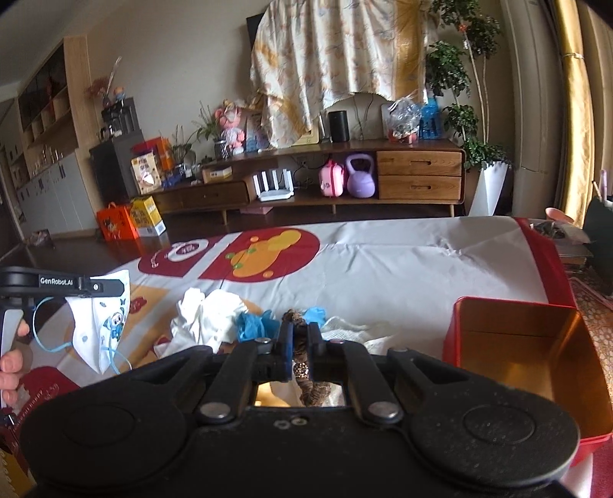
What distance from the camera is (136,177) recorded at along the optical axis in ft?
6.781

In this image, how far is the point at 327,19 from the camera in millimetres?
1324

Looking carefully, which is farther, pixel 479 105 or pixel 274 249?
pixel 479 105

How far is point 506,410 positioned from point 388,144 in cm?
172.0

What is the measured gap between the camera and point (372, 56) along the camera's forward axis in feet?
4.466

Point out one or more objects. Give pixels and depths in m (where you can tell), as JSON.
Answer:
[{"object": "brown braided band", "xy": [301, 345]}, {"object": "open red box", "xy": [498, 333], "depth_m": 0.296}, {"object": "bench", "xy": [383, 268], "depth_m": 0.479}]

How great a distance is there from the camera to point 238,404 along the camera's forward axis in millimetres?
58

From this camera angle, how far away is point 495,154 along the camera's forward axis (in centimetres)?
129.2

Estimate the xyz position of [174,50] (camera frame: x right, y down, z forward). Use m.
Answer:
(-1.046, -1.742, 1.713)

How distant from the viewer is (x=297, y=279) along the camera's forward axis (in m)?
0.495

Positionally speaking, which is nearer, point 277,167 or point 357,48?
point 357,48

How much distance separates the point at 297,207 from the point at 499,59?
1785mm

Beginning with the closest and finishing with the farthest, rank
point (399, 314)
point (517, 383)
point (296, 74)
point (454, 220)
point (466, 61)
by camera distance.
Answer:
1. point (517, 383)
2. point (399, 314)
3. point (454, 220)
4. point (466, 61)
5. point (296, 74)

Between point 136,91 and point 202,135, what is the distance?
0.907 metres

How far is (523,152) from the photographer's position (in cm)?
121.6

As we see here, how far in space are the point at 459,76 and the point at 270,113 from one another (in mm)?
1228

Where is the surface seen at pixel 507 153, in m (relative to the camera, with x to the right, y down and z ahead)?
(1.305, -0.684, 1.365)

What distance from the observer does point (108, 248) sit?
2.157 metres
